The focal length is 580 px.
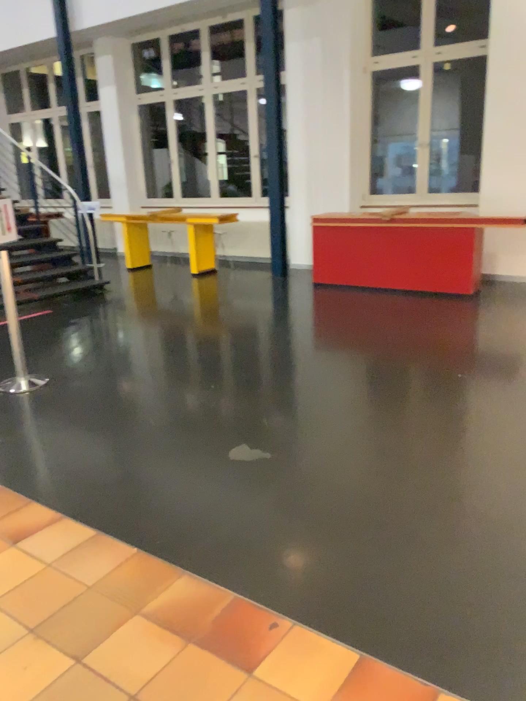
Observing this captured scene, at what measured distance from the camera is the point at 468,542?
229cm

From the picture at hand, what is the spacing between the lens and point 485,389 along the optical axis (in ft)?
12.6

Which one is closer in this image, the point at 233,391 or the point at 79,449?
the point at 79,449

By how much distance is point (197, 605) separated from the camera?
6.66ft

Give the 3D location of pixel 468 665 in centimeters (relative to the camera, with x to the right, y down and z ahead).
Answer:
(62, 97, 173)

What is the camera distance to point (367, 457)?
3029 mm

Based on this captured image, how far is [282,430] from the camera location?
11.1ft

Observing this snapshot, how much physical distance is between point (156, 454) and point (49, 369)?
1867mm

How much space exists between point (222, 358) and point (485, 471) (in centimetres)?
237

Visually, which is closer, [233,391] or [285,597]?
[285,597]

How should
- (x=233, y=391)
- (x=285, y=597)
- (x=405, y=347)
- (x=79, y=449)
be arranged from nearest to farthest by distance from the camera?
(x=285, y=597)
(x=79, y=449)
(x=233, y=391)
(x=405, y=347)

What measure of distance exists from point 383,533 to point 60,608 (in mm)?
1269

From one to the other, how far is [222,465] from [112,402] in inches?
48.1

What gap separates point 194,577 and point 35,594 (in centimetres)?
58

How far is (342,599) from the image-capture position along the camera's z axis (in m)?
2.02

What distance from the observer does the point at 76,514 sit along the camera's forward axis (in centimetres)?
261

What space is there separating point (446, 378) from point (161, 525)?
241 cm

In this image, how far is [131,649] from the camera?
1.85m

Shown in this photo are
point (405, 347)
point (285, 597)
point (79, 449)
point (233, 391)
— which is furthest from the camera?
point (405, 347)

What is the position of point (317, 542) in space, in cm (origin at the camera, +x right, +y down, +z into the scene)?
(23, 81, 233)

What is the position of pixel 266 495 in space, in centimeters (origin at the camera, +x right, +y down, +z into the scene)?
(2, 72, 270)

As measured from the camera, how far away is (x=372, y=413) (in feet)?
11.7
